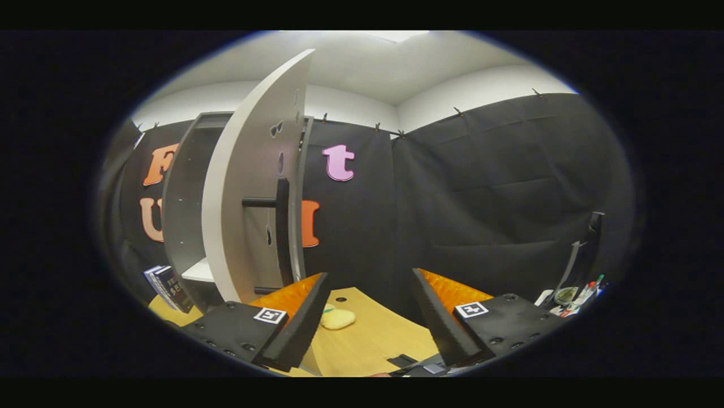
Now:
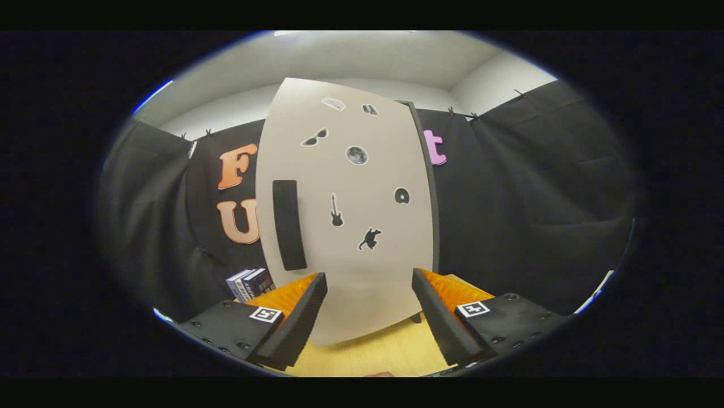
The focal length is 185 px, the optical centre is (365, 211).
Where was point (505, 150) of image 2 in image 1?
[418, 171]
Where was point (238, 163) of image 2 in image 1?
[164, 161]
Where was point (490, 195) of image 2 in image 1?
[395, 213]
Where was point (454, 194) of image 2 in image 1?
[353, 210]
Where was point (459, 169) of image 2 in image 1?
[364, 186]
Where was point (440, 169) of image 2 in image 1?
[342, 185]
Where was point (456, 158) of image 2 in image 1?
[363, 175]
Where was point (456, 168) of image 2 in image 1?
[361, 185]
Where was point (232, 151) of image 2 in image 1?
[163, 147]
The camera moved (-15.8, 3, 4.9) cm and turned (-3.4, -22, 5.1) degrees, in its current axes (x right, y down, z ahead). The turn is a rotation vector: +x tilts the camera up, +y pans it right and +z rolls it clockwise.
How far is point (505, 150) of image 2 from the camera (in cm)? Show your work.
In image 1: (418, 171)
Lens distortion: too large to triangulate
Depth by eye ≈ 80.5 cm
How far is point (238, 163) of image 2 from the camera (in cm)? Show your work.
In image 1: (164, 161)
Lens distortion: too large to triangulate
Depth by eye ≈ 77.4 cm
